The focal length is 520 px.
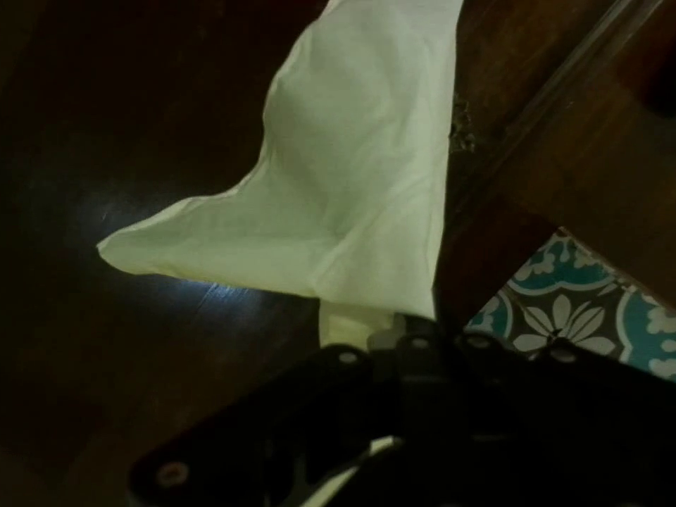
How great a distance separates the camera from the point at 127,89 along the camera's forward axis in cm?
37.8

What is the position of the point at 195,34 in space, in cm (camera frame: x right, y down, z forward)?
(-9.9, -15.2, 35.8)

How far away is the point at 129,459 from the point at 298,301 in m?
0.20

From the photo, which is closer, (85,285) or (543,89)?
(543,89)

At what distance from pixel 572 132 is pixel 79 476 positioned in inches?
18.10

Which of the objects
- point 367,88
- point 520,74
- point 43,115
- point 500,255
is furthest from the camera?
point 43,115

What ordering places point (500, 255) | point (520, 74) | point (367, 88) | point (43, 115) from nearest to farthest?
point (367, 88) → point (520, 74) → point (500, 255) → point (43, 115)

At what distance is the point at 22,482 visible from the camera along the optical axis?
45.4 cm

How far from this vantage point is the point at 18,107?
1.332 ft

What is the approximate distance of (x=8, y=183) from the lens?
0.42 metres

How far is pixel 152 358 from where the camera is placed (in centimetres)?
39.4

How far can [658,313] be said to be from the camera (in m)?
0.28

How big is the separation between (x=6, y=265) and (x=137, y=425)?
176mm

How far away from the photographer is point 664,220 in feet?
1.25

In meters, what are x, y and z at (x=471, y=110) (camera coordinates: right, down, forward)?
(0.078, -0.084, 0.307)

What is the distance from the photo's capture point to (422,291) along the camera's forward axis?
154 mm

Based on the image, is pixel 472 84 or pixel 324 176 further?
pixel 472 84

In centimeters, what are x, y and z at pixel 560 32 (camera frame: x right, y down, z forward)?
(12.4, -12.3, 29.1)

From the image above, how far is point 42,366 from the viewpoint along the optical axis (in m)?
0.43

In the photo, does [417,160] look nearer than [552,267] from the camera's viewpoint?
Yes

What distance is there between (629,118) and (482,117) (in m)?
0.10

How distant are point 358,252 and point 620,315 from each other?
20.5cm

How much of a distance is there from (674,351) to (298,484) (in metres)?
0.24
